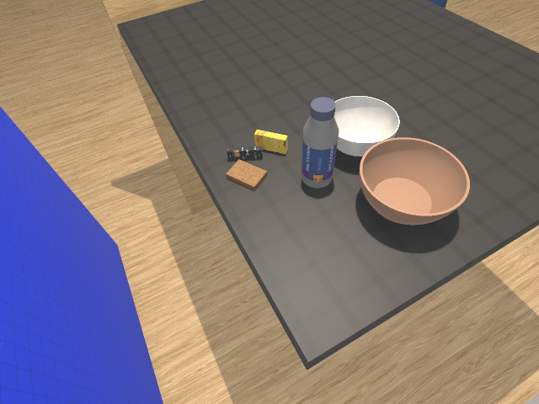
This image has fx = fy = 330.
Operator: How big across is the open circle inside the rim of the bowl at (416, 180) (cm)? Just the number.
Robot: 12.6
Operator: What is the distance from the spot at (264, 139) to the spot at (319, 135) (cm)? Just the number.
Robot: 13.4
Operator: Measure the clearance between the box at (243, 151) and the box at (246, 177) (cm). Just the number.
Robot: 0.7
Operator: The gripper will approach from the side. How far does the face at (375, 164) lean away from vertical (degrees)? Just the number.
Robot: 25
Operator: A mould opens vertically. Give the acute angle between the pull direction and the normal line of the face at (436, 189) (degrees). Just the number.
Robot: 56
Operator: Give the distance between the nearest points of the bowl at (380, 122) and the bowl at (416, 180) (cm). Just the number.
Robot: 0.5
